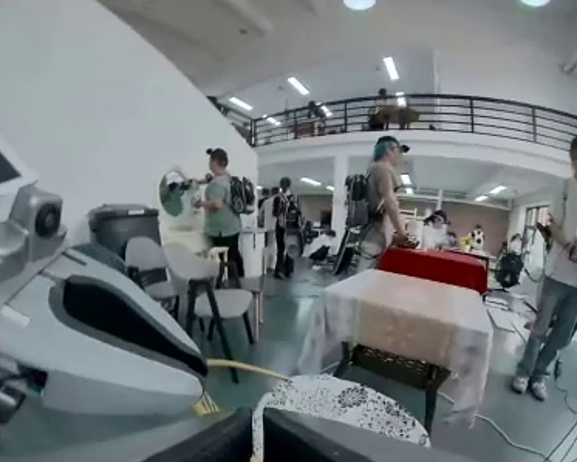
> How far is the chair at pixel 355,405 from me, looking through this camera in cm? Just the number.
51
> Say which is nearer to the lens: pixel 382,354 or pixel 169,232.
pixel 382,354
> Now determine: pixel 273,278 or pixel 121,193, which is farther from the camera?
pixel 273,278
